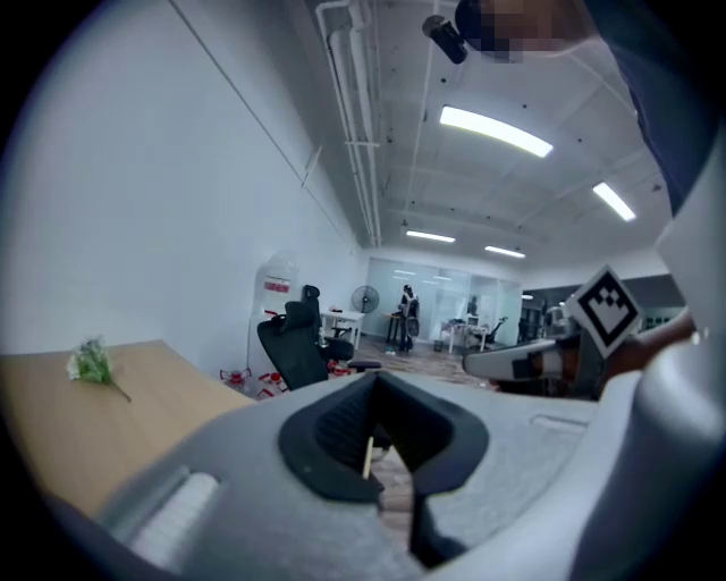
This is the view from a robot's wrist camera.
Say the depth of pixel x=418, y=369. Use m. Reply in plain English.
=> 2.86 m or so.
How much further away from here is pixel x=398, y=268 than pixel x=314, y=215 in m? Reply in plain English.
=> Close to 2.91 m.
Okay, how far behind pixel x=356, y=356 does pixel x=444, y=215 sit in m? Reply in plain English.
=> Pixel x=444, y=215 sits 1.17 m further back.
